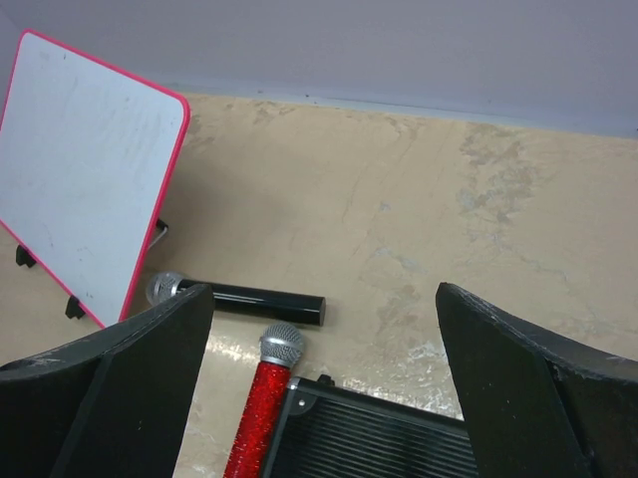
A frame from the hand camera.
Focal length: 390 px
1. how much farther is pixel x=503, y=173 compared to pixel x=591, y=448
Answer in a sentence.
Along the depth axis, pixel x=503, y=173 lies beyond pixel x=591, y=448 by 18.8 inches.
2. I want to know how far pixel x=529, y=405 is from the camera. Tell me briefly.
Looking through the camera, pixel x=529, y=405 is about 3.3 inches away.
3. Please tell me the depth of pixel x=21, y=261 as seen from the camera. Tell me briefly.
The camera is separated from pixel x=21, y=261 by 22.8 inches.
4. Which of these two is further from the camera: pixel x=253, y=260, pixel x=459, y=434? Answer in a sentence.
When pixel x=253, y=260 and pixel x=459, y=434 are compared by camera distance, the farther is pixel x=253, y=260.
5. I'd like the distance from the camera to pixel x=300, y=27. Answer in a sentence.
Seen from the camera, pixel x=300, y=27 lies at a depth of 22.6 inches.
